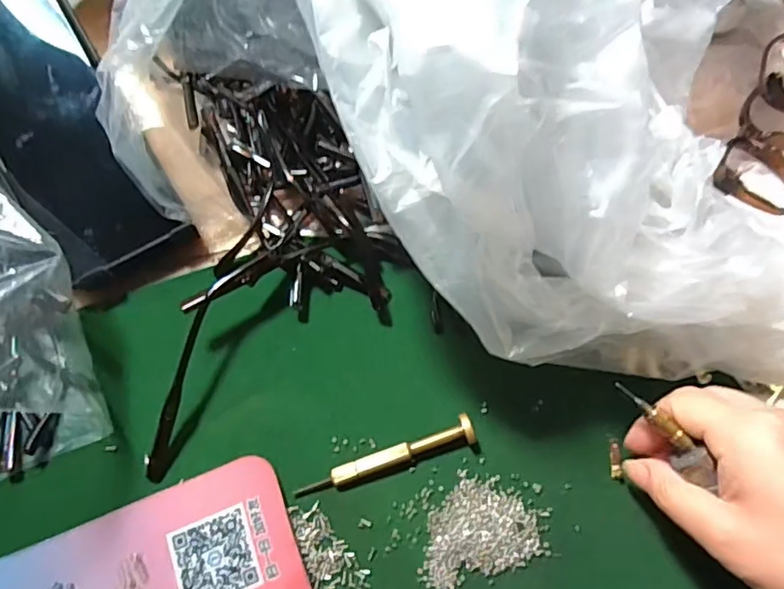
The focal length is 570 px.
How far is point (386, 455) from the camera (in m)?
0.281
